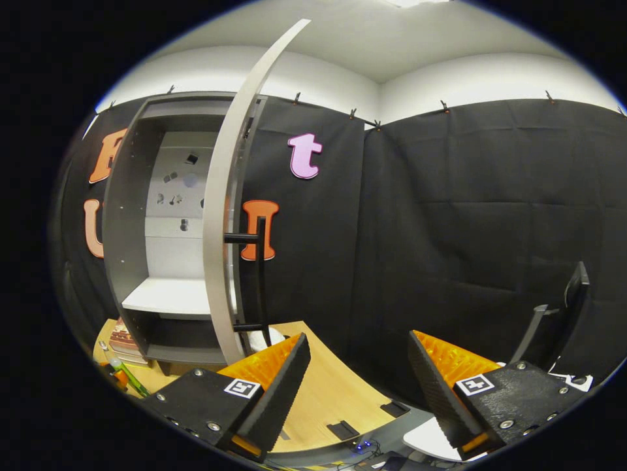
Input: How far apart, point to point, are the wooden table located at (328,392) and the point at (441,173) (m)? Digits only.
Output: 0.489
Input: For this image, is the camera closer to the wooden table located at (328,392) or not, when compared with the point at (467,315)?
Output: Yes
Input: How far is the point at (275,290) from me, looking through this camera (m)? Digits only.
Output: 0.472
